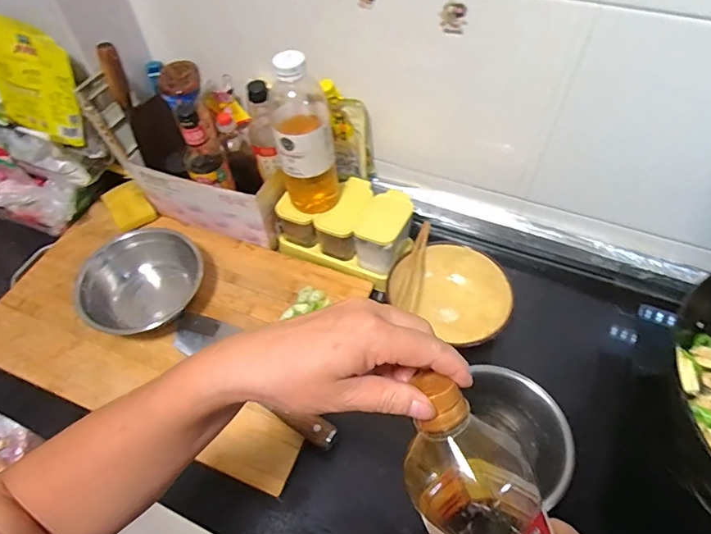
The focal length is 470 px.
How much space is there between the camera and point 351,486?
23.41 inches

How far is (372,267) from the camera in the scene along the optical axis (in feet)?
2.43

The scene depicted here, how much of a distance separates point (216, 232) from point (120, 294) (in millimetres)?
177

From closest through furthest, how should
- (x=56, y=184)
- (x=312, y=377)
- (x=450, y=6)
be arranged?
1. (x=312, y=377)
2. (x=450, y=6)
3. (x=56, y=184)

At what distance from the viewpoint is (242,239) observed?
0.77m

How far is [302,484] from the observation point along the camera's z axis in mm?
598

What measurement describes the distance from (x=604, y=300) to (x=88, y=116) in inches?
33.20

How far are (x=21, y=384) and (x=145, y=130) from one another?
1.394ft

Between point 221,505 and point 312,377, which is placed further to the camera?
point 221,505

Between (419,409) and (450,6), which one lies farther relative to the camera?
(450,6)

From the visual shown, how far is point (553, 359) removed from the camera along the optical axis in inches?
30.43

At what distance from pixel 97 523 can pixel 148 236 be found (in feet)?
1.64

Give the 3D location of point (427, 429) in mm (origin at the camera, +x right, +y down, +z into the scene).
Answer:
(44, 99, 287)

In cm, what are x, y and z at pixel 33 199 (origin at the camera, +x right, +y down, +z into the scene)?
(-52.0, -10.9, 74.5)

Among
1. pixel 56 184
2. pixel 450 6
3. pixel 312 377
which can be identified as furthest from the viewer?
pixel 56 184

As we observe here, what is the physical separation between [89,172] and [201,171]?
222 mm

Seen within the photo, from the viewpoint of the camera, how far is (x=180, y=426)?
0.28 meters

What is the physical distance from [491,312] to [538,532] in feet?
1.37

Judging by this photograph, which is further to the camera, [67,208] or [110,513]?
[67,208]

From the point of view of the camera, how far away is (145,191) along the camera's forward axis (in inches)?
30.31

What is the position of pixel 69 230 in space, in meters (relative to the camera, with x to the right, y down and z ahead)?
(-0.496, -0.064, 0.799)

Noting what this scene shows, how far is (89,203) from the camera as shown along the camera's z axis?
0.80m

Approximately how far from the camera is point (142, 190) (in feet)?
2.56
